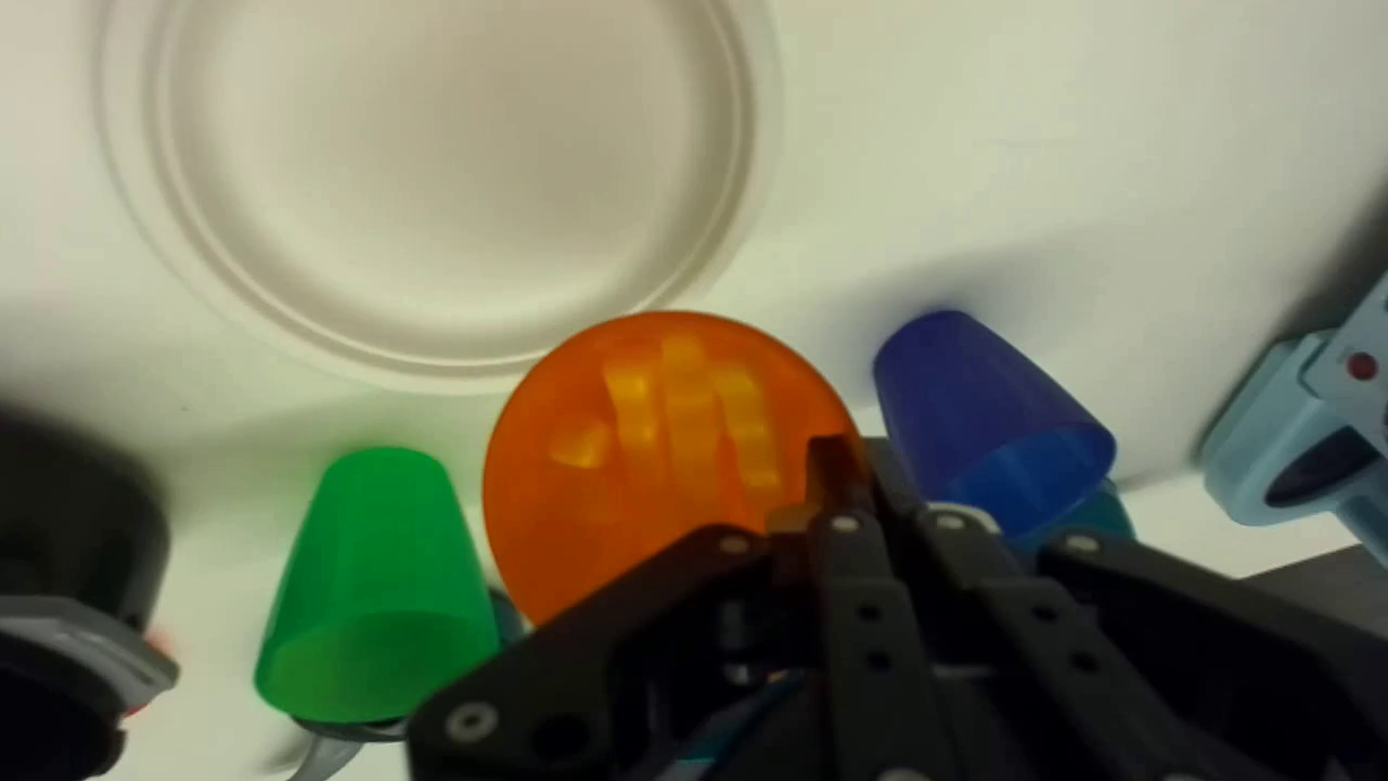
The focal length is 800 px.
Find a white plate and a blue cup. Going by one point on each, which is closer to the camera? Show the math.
White plate: pixel (436, 177), depth ≈ 23.8 cm
Blue cup: pixel (1038, 473), depth ≈ 33.1 cm
Compare the depths: 23.8 < 33.1
Answer: white plate
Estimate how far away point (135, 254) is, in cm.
23.3
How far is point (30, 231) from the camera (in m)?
0.22
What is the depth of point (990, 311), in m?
0.36
